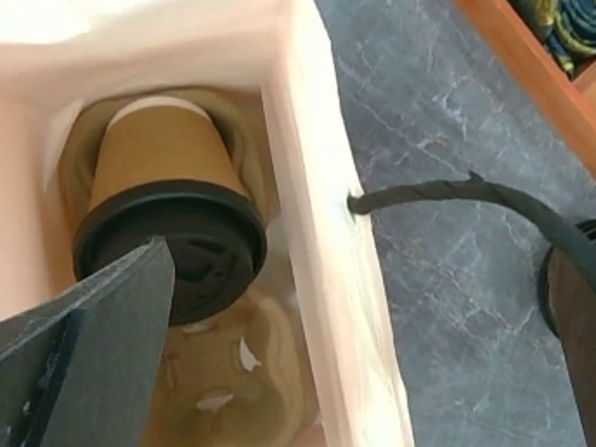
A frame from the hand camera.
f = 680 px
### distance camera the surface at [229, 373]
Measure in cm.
43

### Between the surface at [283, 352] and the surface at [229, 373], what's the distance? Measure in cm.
4

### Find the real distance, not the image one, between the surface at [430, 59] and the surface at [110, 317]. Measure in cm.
36

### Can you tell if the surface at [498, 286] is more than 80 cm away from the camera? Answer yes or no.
No.

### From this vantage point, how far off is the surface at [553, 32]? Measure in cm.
39

